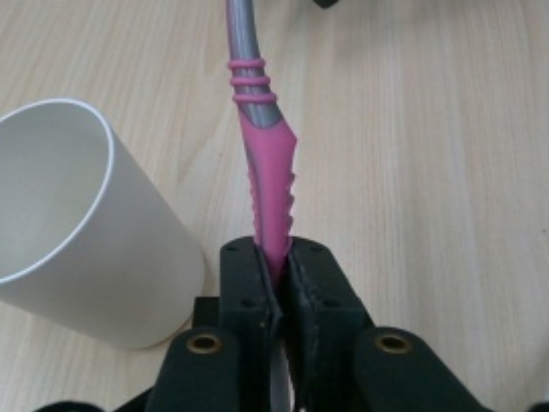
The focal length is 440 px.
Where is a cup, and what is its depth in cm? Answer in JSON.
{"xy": [45, 225], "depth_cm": 20.1}
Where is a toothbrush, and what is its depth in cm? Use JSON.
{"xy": [267, 134], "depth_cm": 7.6}
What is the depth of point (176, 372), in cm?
6.3
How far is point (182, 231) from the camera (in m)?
0.203
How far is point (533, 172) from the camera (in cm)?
19.4
